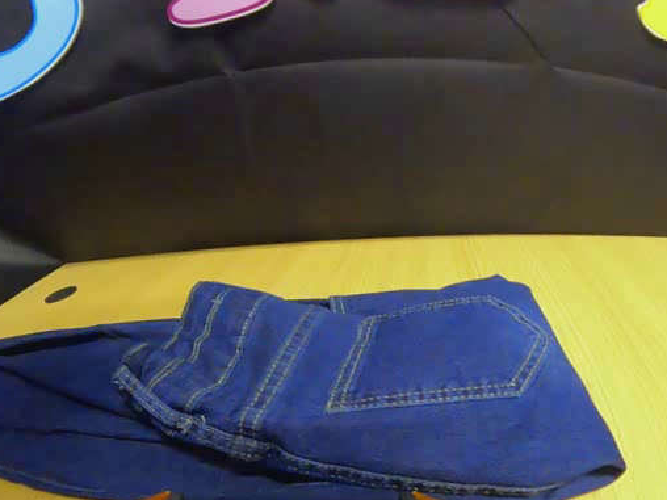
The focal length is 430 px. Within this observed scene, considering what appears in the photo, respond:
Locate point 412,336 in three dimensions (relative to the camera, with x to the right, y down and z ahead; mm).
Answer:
(52, 61, 259)

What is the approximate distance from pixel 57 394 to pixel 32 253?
44.3cm

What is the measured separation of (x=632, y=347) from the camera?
0.251m

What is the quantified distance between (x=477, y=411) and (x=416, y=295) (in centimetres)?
13.7

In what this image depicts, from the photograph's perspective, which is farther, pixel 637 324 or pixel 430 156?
pixel 430 156

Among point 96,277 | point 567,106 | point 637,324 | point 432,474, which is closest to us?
point 432,474

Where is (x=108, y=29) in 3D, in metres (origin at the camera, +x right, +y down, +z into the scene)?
(-0.257, -0.329, 0.401)

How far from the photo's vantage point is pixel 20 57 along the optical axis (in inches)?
15.88

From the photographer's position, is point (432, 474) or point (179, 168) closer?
point (432, 474)

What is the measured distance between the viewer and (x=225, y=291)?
291 mm

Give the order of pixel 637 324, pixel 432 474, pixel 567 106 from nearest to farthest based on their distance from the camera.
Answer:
pixel 432 474 → pixel 637 324 → pixel 567 106

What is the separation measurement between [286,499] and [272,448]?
3.2 centimetres

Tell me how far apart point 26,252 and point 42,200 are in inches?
5.28

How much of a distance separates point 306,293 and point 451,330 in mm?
185

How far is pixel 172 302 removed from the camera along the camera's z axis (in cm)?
43.1

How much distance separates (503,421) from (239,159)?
1.396 ft

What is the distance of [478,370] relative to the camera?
213mm

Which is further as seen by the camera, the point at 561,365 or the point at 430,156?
the point at 430,156

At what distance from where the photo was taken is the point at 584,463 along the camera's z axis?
0.485ft

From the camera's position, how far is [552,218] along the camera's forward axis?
46.1 cm

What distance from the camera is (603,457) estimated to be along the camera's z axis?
5.90 inches

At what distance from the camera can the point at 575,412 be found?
0.178 metres

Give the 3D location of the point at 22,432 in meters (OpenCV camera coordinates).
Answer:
(-0.242, 0.152, 0.231)
